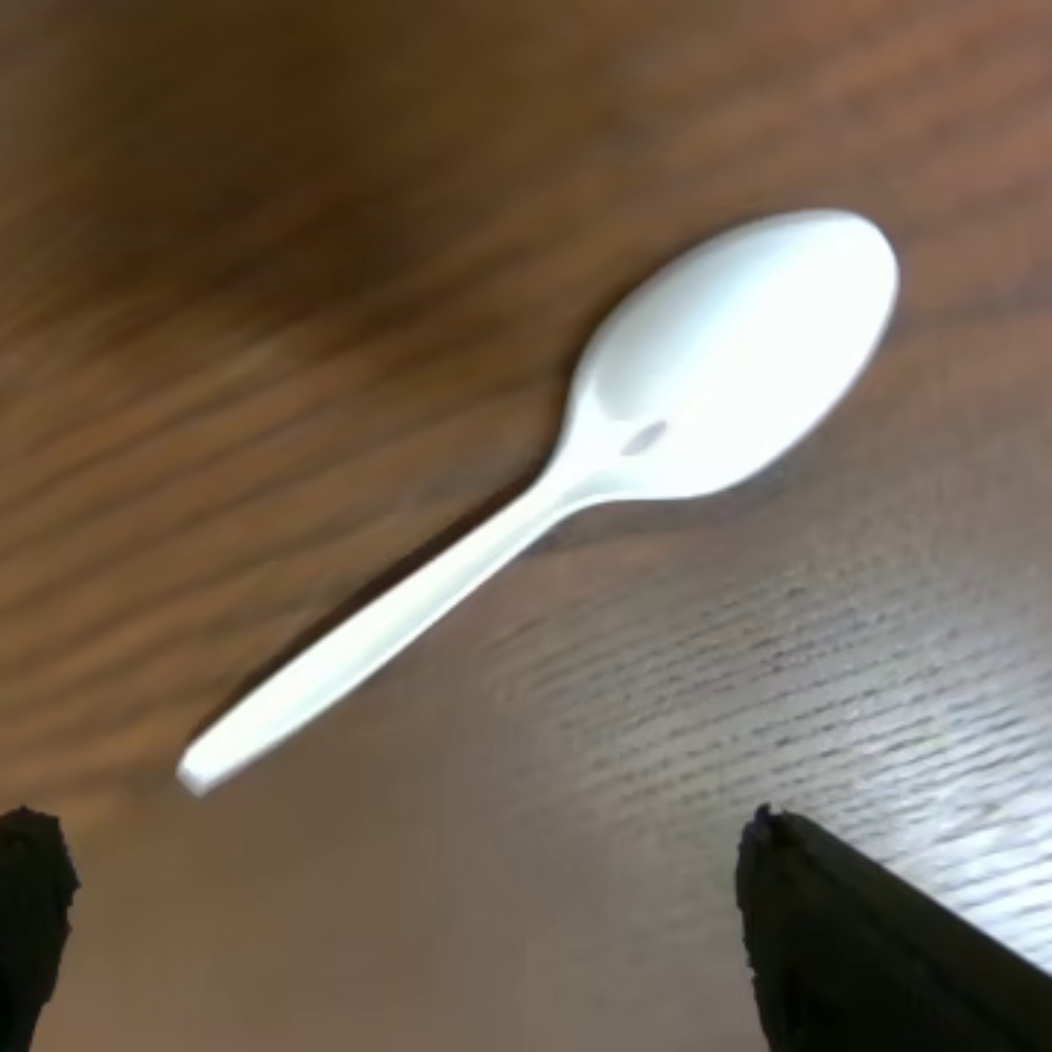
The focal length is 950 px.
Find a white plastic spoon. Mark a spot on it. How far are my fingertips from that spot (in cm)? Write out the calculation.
Where the fingertips would meet: pixel (383, 864), depth ~ 9.5 cm
White plastic spoon: pixel (732, 349), depth ~ 16.1 cm
Forward = object depth - fingertip depth = 16.1 - 9.5 = 6.6 cm
Right of the fingertips ~ 5.8 cm
Down from the fingertips ~ -6.4 cm
Distance = sqrt(forward**2 + right**2 + down**2) = sqrt(6.6**2 + 5.8**2 + (-6.4)**2) = 10.9 cm
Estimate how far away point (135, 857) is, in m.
0.21
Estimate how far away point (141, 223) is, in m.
0.18
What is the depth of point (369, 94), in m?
0.17
